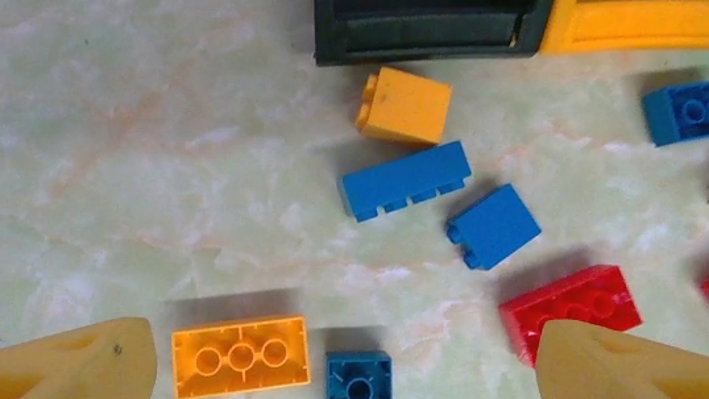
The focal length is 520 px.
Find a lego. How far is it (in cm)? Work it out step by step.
Pixel: (241, 358)
Opposite edges: (173, 366), (307, 349)
Size in the image = sqrt((307 - 173)^2 + (366 - 349)^2) = 135 px
True size ≈ 6.4 cm
Depth = focal length * true size / size in the image = 520 * 6.4 / 135 = 24.7 cm
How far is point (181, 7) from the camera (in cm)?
29.6
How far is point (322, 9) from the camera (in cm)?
24.8
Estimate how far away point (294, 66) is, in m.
0.296
